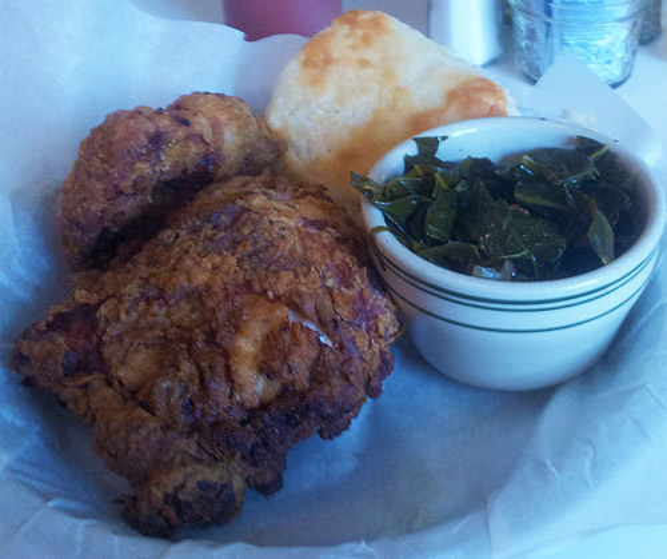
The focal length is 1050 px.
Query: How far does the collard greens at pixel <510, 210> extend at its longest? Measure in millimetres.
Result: 96 millimetres or so.
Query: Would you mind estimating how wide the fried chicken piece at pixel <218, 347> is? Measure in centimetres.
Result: Something like 11 centimetres.
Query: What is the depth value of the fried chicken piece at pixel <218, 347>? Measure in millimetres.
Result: 322 millimetres from the camera.
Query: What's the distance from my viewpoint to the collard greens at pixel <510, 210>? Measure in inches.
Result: 14 inches, roughly.
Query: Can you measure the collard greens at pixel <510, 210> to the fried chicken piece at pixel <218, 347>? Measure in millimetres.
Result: Approximately 109 millimetres.
